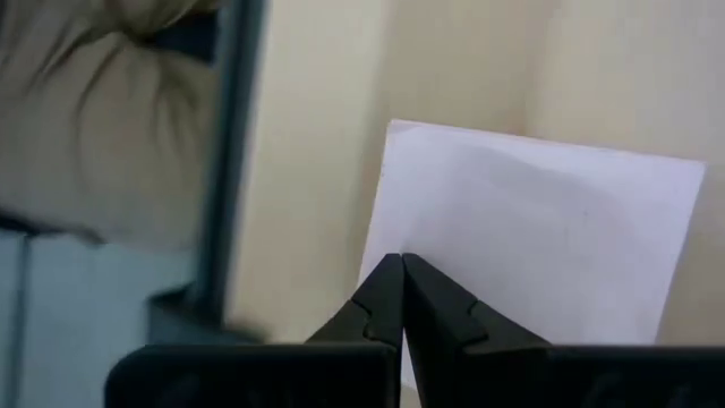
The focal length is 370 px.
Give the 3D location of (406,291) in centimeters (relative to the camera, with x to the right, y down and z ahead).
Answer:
(1.0, 2.0, 8.6)

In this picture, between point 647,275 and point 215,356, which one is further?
point 647,275

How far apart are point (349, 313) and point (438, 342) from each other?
0.057ft

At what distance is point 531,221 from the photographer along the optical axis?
0.082m

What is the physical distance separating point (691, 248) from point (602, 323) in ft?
0.079

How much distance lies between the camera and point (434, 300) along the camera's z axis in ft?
0.242

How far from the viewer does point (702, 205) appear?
77 millimetres

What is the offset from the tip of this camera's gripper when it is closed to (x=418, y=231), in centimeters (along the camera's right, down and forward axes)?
(0.3, -1.2, -1.7)

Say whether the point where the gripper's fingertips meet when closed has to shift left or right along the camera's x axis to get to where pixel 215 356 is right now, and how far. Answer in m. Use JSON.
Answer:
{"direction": "left", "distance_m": 0.025}

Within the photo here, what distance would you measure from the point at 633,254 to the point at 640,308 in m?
0.012

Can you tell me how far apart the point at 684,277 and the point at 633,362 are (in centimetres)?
6.1

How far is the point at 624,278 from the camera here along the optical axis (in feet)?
0.260

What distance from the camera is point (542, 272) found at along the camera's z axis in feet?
0.272

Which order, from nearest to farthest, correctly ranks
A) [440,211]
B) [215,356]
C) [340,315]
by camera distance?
[215,356] → [340,315] → [440,211]

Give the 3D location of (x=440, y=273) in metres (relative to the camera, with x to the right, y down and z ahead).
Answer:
(0.018, 0.016, 0.088)

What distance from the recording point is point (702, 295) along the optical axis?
0.076 m

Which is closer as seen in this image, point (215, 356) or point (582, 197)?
point (215, 356)

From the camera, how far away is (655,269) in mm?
78

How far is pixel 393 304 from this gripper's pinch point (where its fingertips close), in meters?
0.037

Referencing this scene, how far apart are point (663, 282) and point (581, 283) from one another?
0.051 ft

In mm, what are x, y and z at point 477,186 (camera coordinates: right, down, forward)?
(26, -5, 85)

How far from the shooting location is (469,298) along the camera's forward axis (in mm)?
74

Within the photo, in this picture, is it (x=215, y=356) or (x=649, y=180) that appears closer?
(x=215, y=356)

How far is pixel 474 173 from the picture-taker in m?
0.085

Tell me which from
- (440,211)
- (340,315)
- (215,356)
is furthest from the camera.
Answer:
(440,211)
